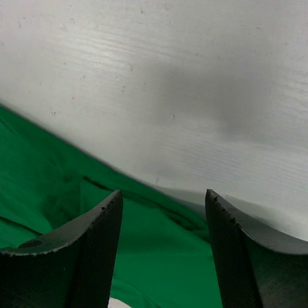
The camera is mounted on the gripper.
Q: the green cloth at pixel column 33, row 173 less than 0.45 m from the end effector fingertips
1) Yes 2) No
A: 1
